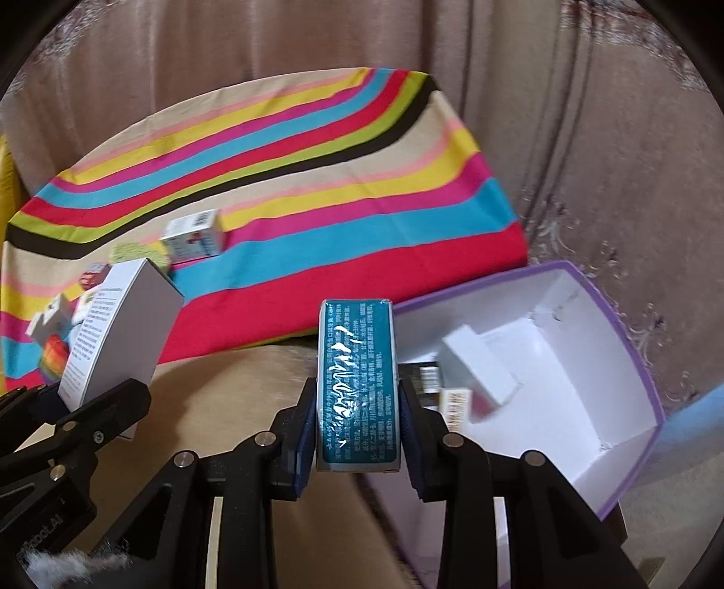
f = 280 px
How much jaw opening does the teal box at pixel 358,407 require? Use cm.
2.9 cm
What distance separates the purple-rimmed storage box at pixel 587,406 from the teal box at pixel 358,407? Use cm.
36.6 cm
Where along the depth axis is the teal box at pixel 358,407, counting from the camera? Use cm.
9.6 cm
